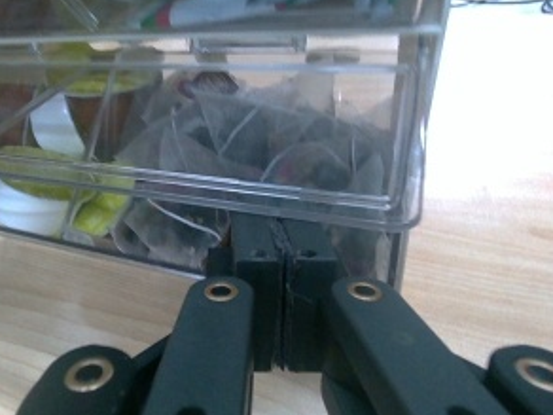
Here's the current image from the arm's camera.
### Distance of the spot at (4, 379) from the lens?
About 20.1 centimeters

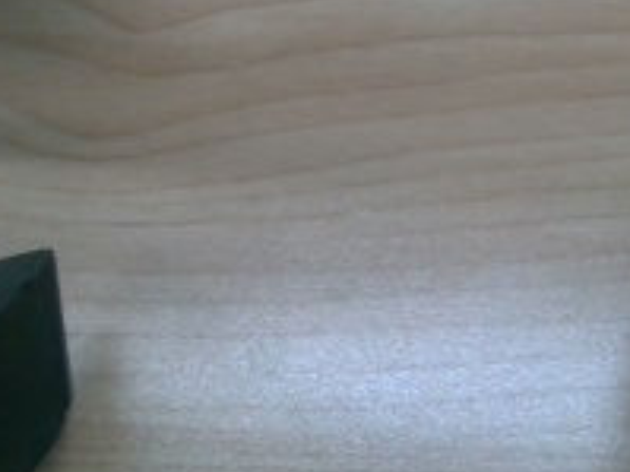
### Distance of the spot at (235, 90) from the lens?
About 12.4 centimeters

